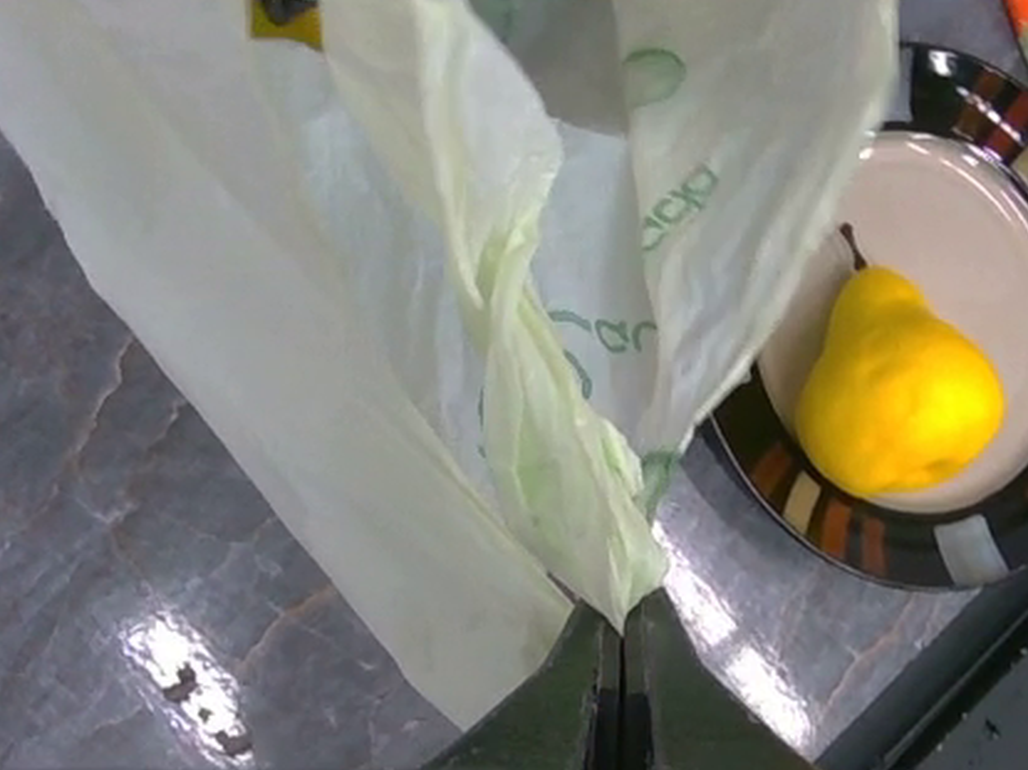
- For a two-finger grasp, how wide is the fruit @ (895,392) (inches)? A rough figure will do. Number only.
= 3
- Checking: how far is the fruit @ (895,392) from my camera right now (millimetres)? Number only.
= 337
